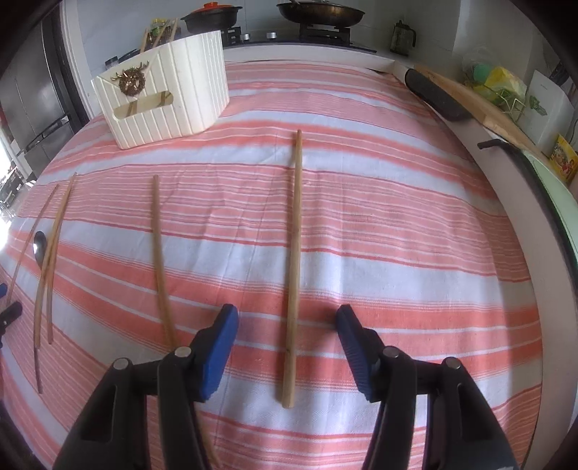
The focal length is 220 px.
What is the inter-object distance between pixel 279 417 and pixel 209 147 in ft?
0.786

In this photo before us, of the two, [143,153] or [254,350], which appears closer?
[254,350]

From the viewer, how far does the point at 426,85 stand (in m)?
0.275

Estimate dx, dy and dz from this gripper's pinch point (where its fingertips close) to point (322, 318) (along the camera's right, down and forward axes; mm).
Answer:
(20, 2, -10)

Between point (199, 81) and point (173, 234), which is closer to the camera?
point (173, 234)

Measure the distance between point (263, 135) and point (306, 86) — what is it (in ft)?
0.622

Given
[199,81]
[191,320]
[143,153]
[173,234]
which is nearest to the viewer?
[191,320]

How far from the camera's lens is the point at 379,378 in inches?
2.56

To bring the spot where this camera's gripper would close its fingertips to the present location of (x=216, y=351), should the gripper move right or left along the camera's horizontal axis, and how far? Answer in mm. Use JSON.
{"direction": "left", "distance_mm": 29}

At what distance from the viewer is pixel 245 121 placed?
0.230m

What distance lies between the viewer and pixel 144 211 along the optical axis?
0.165 metres

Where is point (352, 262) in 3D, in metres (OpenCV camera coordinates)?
(0.043, 0.008, 0.137)

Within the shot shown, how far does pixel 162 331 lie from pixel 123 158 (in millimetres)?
240

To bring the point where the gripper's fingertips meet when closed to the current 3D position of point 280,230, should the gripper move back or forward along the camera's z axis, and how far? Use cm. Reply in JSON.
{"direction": "forward", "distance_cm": 2.2}

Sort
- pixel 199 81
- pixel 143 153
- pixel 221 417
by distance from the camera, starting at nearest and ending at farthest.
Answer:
pixel 221 417, pixel 199 81, pixel 143 153

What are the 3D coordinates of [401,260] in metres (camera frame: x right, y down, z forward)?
(0.080, 0.007, 0.137)

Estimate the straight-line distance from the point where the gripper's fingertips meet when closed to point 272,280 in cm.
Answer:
2.1

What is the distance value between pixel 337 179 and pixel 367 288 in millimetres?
98

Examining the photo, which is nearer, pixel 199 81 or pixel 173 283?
pixel 173 283

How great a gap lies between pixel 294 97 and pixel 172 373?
338 mm

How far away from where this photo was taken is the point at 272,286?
13.1 centimetres

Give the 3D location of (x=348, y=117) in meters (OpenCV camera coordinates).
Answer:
(0.080, -0.169, 0.238)

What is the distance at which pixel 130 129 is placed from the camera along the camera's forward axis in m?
0.206

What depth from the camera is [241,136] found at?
213mm

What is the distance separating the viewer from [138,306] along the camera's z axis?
123 mm

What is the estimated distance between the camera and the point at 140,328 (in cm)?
11.5

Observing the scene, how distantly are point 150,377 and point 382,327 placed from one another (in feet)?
0.393
